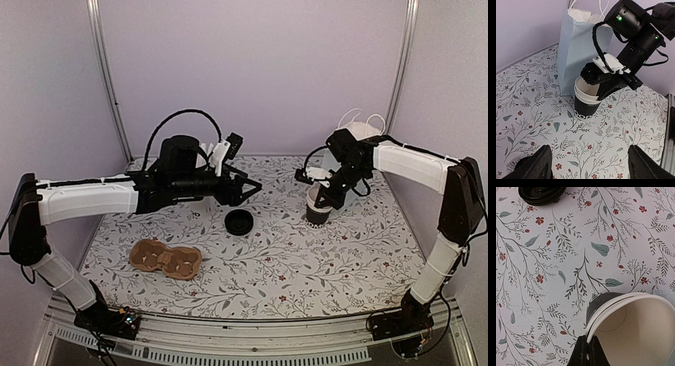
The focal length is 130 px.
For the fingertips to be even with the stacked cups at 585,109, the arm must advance 0.234 metres.
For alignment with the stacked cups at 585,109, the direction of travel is left.
